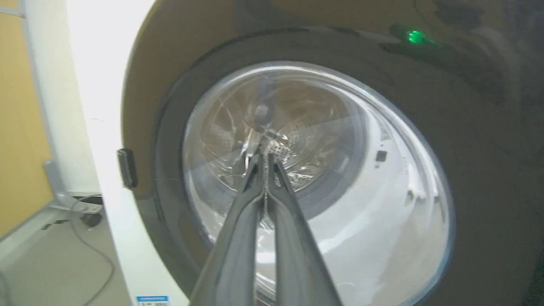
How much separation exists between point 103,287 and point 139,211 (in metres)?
0.49

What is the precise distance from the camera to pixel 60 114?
0.78 meters

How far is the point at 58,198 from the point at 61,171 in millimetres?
111

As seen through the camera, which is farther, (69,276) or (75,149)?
(75,149)

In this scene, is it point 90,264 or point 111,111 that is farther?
point 90,264

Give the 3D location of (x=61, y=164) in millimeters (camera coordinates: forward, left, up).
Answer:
(844, 889, -70)

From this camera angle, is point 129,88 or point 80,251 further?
point 80,251

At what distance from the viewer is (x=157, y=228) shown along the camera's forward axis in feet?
1.15

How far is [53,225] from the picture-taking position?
2.638ft

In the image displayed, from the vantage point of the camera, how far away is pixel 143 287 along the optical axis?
0.43 meters

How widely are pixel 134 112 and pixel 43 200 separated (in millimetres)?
907

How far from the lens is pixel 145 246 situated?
389mm

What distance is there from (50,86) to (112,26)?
2.589ft

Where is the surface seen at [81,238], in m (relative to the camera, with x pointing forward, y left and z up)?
(0.756, 0.720, -0.346)

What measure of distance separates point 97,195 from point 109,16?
960 mm

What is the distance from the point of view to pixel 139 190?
319 millimetres

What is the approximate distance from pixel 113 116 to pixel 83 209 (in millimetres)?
850

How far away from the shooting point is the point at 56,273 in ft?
2.01

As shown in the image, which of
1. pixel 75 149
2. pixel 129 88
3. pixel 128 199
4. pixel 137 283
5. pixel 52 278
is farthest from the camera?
pixel 75 149

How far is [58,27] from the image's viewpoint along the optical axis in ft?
2.21

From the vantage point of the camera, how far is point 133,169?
0.30 meters

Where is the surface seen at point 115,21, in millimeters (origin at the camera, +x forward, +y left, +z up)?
(256, 199, 163)

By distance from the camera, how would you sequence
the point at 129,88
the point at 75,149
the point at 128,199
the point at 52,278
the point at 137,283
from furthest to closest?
1. the point at 75,149
2. the point at 52,278
3. the point at 137,283
4. the point at 128,199
5. the point at 129,88
